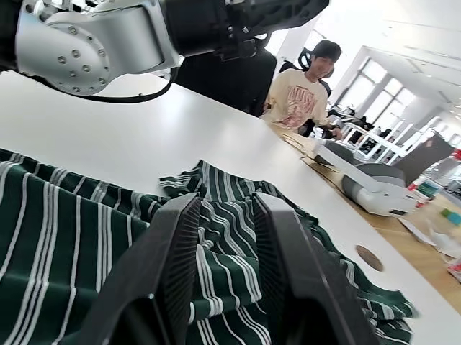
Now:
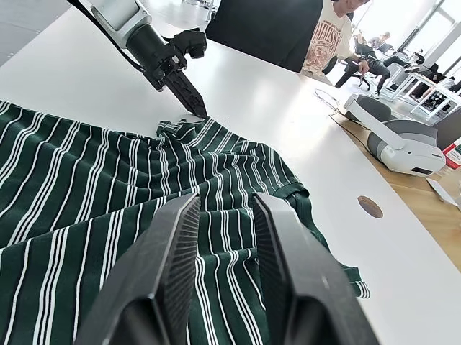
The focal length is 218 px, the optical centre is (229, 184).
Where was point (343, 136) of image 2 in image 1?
[316, 178]
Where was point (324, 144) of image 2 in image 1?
[304, 187]
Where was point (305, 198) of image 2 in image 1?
hidden
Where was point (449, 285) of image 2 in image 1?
out of view
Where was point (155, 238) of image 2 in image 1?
on the gripper
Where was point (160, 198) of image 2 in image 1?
hidden
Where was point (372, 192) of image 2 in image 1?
[364, 240]
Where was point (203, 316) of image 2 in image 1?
out of view
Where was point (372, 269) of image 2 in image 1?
out of view
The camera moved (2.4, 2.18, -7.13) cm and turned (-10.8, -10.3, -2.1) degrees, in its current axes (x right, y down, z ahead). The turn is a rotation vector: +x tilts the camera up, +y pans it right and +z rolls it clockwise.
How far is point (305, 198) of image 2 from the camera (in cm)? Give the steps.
Same point in image 1: hidden, so can't triangulate
Depth ≈ 31.1 cm
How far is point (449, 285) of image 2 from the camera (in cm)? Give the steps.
Same point in image 1: out of view, so can't triangulate
Depth ≈ 30.8 cm
